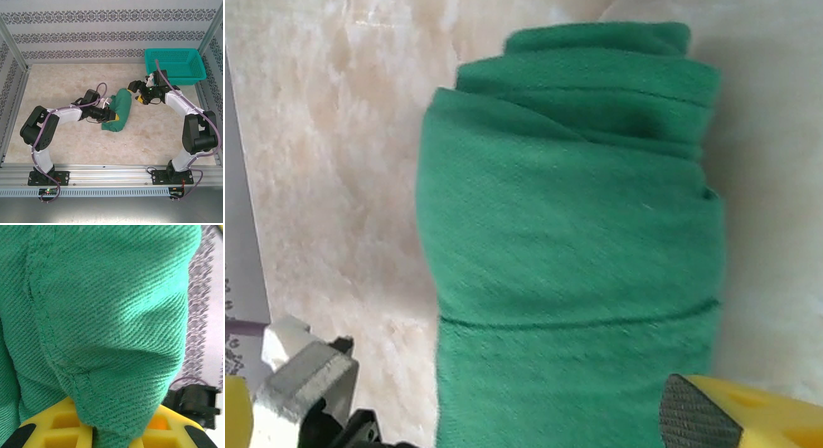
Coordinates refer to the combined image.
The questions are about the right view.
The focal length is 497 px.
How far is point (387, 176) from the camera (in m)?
0.391
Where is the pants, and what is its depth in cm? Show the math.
Position in the image: (570, 271)
Endpoints: (430, 266), (722, 266)
Apparent size = 722 - 430 = 292 px
Physical size ≈ 9.0 cm
Distance = focal length * physical size / apparent size = 497 * 9.0 / 292 = 15.3 cm
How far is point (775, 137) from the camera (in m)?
0.174
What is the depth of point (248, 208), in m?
0.776
